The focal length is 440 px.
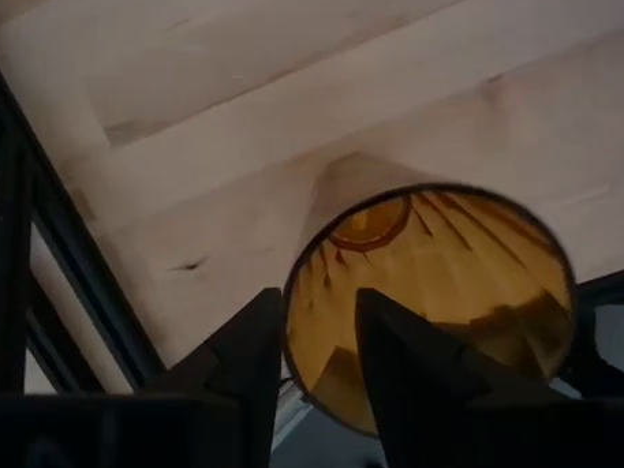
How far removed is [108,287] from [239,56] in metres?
0.176

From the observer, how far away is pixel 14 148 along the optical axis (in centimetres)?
24.8

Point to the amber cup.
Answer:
[440, 299]

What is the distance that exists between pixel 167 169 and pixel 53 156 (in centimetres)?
7.6

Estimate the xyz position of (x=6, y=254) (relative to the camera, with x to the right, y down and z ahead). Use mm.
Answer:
(-157, 11, 214)

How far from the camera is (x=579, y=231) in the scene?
300mm

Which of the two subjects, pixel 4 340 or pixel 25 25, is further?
pixel 25 25

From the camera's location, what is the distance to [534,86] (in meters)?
0.271

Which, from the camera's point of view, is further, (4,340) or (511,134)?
(511,134)

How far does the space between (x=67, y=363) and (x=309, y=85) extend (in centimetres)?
26.0

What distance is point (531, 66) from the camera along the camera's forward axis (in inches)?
10.52

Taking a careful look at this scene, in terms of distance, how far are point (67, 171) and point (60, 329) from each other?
119mm

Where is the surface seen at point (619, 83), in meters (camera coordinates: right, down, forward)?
(0.180, -0.088, 0.272)

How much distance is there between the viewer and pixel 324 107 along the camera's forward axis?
0.271m

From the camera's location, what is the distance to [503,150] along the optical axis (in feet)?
0.926

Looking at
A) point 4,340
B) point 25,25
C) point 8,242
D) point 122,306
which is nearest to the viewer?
point 4,340

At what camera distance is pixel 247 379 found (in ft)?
0.204

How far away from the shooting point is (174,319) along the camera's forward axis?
0.314m
